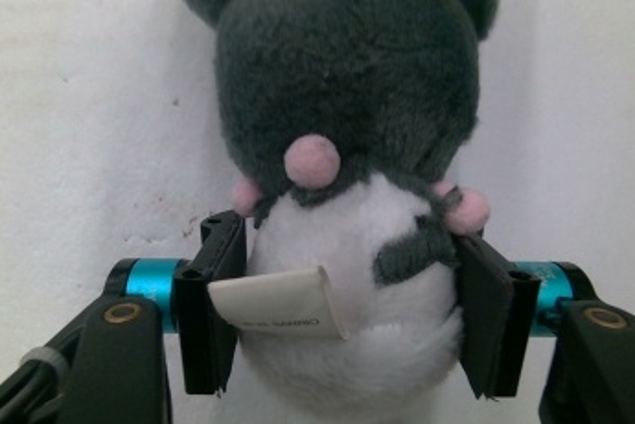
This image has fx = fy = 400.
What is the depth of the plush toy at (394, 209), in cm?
7.6
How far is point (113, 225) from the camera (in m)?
0.13
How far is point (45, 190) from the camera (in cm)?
12.8
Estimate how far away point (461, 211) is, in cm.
7.5
